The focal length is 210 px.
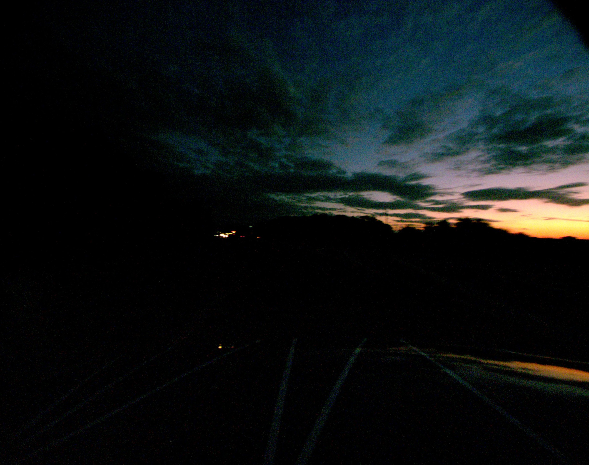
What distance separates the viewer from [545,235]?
7514 centimetres

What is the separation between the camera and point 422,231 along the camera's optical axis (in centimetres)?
6485

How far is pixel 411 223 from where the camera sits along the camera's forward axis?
69.8 m

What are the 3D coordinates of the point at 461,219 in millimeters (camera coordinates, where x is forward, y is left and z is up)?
(60733, -48785, 4429)

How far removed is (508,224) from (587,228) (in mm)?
30891

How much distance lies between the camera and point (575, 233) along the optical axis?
2779 inches

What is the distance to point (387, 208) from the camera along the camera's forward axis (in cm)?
5647

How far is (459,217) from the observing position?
61.0 metres

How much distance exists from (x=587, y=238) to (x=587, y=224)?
4693 millimetres

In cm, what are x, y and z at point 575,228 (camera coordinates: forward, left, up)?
(7109, -9637, 205)

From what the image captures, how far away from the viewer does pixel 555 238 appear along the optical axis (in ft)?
240

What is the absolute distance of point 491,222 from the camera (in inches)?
2527

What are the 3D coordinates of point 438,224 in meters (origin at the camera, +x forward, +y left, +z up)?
(62.01, -42.77, 3.09)

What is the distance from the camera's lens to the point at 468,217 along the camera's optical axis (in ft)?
194
